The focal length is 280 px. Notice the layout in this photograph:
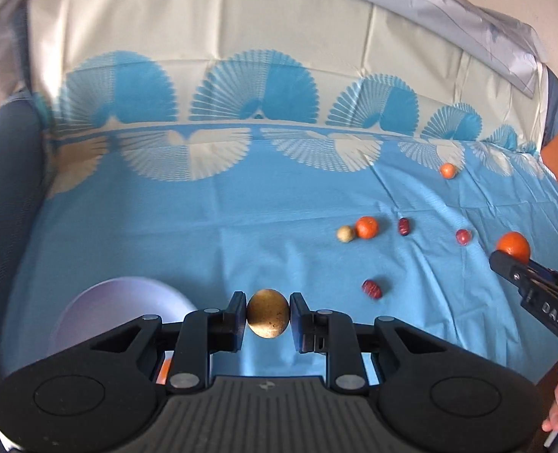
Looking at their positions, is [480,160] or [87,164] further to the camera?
[480,160]

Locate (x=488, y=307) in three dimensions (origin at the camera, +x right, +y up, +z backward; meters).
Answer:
(0.351, -0.133, -0.361)

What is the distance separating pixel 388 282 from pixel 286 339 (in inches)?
6.86

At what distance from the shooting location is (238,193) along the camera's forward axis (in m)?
0.455

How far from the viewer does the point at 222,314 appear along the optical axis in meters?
0.106

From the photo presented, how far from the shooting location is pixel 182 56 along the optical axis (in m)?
0.432

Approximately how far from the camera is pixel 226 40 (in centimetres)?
43.7

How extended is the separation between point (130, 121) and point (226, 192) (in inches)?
10.16

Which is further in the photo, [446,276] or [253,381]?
[446,276]

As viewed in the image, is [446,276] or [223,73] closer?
[446,276]

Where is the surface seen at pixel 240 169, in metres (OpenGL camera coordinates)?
(-0.067, 0.102, -0.493)

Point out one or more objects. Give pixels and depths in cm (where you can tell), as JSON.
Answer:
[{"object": "white bowl", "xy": [121, 307], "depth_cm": 29.1}, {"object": "pale round fruit", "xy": [345, 234], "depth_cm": 40.9}, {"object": "round golden-brown fruit", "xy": [267, 314], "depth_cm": 13.1}, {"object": "dark blue armrest", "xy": [0, 204]}]

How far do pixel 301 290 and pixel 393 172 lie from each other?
13.45 inches

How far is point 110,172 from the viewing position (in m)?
0.448

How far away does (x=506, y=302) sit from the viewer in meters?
0.358

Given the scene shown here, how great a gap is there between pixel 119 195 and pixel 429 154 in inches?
27.07

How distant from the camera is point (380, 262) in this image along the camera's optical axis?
40.4 centimetres

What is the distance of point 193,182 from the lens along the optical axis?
0.458 metres
